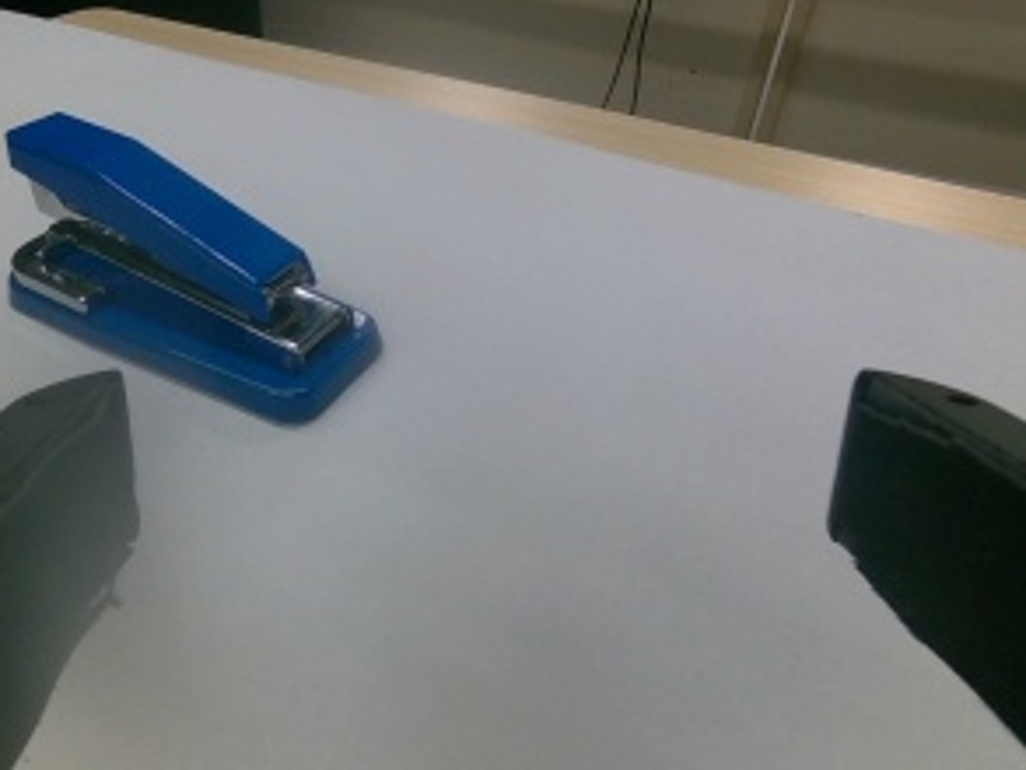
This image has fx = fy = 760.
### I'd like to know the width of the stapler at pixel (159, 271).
~5.6 cm

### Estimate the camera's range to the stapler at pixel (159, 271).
~24.0 cm

